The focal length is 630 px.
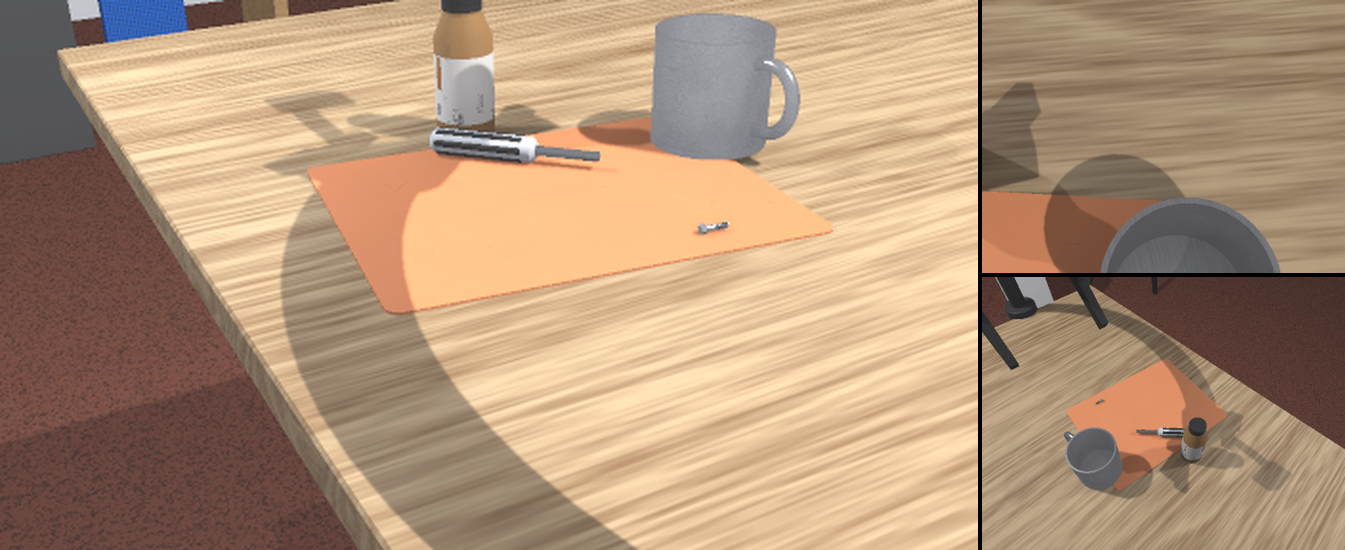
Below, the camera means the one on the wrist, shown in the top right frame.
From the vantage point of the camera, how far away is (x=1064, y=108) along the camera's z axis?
1.350 feet

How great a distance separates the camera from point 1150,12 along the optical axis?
439 mm

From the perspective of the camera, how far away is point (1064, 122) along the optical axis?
0.41 meters

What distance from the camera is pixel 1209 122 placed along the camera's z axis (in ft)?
1.36

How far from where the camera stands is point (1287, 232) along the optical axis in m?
0.39

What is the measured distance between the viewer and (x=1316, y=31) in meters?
0.44

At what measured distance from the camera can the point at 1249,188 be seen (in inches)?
15.76
